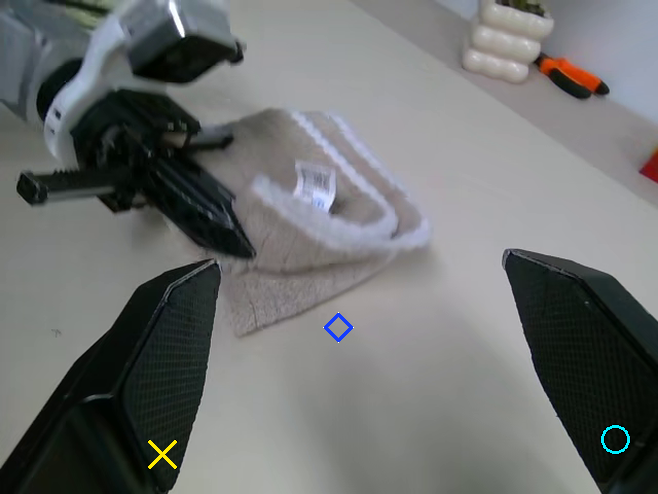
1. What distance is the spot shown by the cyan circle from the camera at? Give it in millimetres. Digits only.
64
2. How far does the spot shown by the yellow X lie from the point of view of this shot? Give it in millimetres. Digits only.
66
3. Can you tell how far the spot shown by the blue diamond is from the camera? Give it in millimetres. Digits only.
221
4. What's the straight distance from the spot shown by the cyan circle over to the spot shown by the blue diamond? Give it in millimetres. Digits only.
162
